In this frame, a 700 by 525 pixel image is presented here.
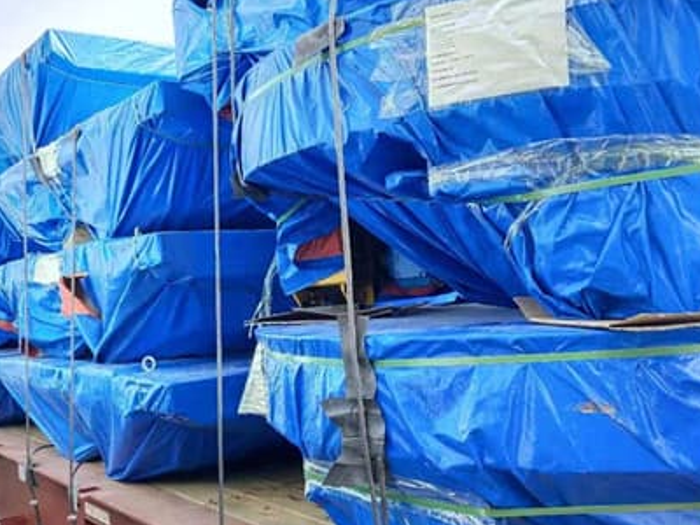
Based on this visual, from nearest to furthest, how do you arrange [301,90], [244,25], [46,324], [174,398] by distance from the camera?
1. [301,90]
2. [244,25]
3. [174,398]
4. [46,324]

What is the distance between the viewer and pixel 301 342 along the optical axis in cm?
182

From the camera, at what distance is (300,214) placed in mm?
2446

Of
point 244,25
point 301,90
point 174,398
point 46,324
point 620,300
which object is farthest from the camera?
point 46,324

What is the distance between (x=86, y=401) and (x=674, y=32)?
10.2 ft

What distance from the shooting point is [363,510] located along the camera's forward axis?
5.75 ft

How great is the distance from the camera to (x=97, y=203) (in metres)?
3.75

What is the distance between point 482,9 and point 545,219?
432 millimetres

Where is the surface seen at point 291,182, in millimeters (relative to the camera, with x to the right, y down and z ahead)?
(-157, -213, 2070)

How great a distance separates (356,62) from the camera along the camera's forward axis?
1.72 m

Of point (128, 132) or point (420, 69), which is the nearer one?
point (420, 69)

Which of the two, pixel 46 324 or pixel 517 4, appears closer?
pixel 517 4

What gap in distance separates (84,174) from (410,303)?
7.04 feet

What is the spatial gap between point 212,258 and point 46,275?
4.32 ft

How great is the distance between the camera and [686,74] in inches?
55.9

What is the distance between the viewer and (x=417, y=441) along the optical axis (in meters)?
1.55

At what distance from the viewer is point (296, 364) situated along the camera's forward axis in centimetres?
184

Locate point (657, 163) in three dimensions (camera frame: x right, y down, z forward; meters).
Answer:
(0.57, -0.18, 1.44)

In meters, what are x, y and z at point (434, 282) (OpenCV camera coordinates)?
(0.28, 0.07, 2.55)

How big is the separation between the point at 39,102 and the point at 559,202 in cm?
368

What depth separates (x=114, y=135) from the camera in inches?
140

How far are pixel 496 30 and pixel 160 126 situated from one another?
2173 mm
